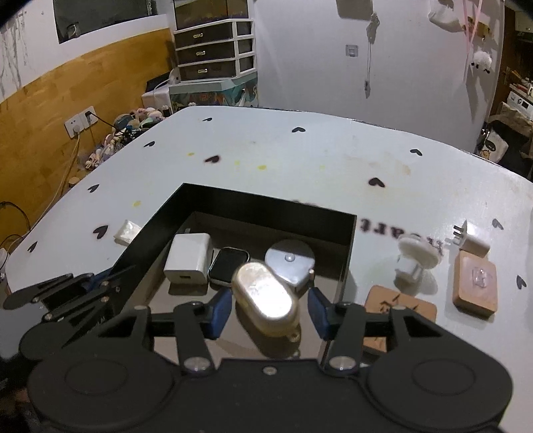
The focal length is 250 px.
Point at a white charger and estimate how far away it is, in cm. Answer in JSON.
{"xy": [189, 258], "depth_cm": 24.2}
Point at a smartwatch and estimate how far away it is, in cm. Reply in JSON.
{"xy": [228, 265], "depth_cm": 25.3}
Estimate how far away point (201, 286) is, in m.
0.25
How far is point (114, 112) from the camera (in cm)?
92.9
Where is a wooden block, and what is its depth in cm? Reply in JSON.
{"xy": [475, 288], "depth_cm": 20.2}
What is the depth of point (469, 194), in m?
0.33
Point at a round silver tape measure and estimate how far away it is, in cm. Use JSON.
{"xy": [290, 261], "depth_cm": 24.6}
